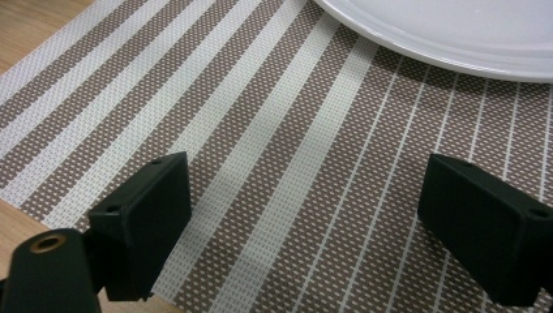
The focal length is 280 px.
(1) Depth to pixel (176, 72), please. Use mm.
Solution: From where the picture was taken, pixel (176, 72) is about 131 mm away.
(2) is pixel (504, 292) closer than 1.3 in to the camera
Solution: no
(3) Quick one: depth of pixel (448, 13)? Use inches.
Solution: Relative to the camera, pixel (448, 13) sits at a depth of 5.6 in.
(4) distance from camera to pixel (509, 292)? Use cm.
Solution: Seen from the camera, pixel (509, 292) lies at a depth of 6.1 cm.
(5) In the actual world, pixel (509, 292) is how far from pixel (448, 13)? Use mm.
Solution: As the crow flies, pixel (509, 292) to pixel (448, 13) is 134 mm.
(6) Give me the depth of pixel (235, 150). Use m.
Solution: In this image, the depth of pixel (235, 150) is roughly 0.112 m.
